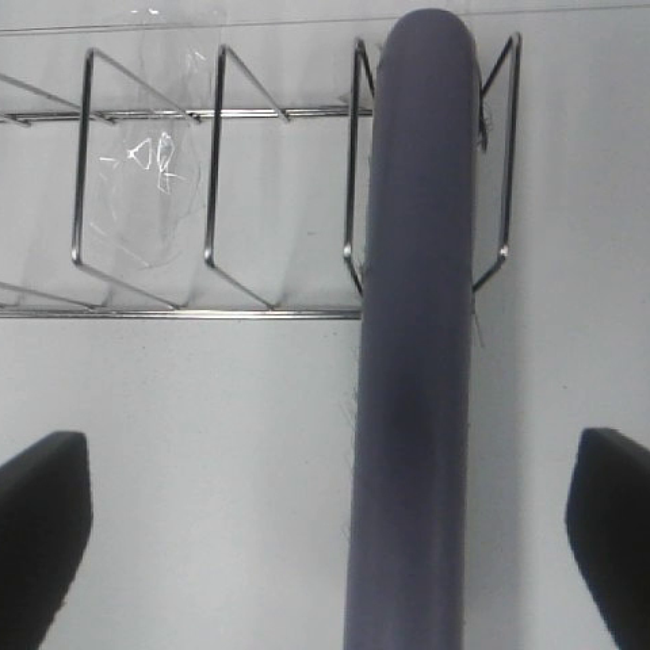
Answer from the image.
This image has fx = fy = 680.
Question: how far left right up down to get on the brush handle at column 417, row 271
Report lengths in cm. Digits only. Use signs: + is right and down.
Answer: (+2, -2)

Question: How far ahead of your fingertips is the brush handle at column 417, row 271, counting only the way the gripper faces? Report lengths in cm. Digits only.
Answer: 6

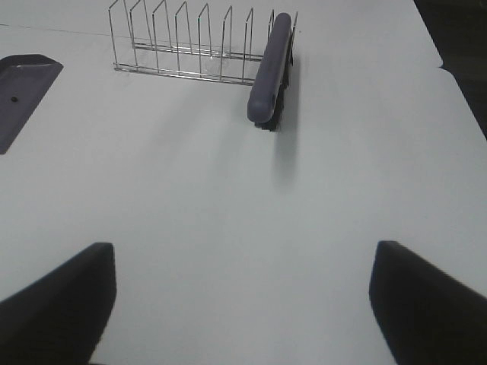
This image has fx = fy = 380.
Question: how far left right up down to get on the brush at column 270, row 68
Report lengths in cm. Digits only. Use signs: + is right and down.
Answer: (+4, -2)

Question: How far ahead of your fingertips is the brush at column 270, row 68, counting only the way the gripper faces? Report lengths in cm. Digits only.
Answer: 36

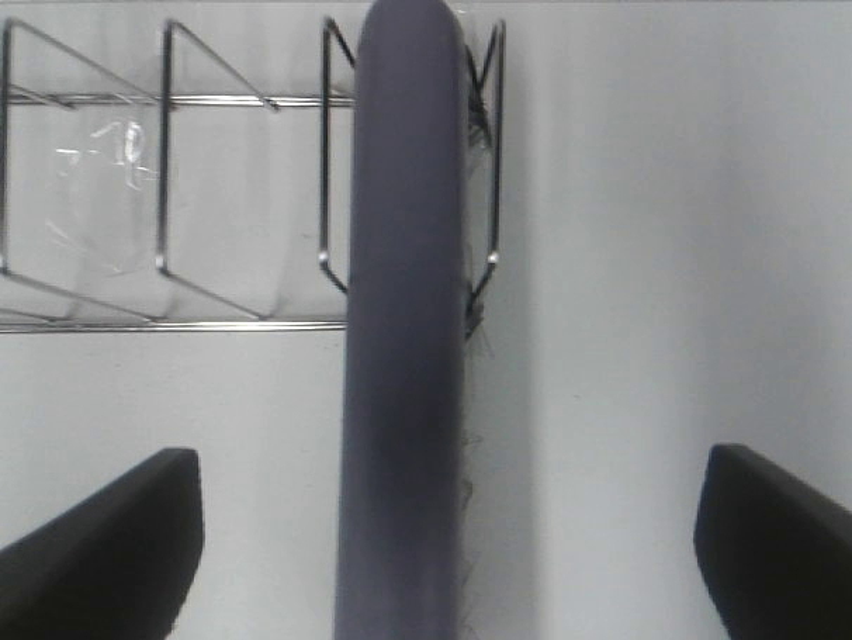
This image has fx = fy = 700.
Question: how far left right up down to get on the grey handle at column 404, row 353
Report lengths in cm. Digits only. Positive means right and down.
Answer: (-1, -1)

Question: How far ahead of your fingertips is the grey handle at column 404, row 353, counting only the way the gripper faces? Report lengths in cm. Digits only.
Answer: 4

